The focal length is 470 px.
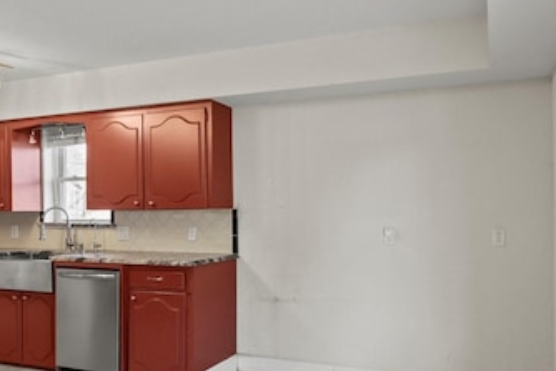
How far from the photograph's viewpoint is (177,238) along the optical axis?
4202 millimetres

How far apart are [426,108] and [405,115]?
0.16 m

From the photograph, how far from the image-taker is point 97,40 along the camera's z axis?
3405 mm

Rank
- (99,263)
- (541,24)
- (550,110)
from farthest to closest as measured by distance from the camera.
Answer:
(99,263) > (550,110) > (541,24)

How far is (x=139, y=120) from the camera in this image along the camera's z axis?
394 cm

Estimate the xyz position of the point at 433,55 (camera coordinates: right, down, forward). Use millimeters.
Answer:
(998, -820, 2976)

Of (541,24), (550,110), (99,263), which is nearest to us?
(541,24)

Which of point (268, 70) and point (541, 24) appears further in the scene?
point (268, 70)

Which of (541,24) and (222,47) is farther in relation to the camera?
(222,47)

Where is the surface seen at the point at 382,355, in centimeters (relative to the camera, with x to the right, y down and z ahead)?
(78, 127, 340)

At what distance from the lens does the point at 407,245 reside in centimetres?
338

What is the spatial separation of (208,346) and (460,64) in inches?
105

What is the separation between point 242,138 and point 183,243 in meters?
1.07

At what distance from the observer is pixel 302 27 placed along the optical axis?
10.3 feet

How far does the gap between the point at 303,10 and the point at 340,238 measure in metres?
1.67

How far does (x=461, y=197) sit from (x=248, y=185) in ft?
5.55

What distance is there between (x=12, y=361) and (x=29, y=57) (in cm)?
256

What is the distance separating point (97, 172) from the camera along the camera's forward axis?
13.4 feet

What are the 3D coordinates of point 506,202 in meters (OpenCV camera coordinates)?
(1.57, 0.12, 3.13)

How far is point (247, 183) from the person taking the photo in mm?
3956

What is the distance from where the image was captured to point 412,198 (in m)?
3.38

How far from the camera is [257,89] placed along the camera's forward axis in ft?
11.4

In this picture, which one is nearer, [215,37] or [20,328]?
[215,37]
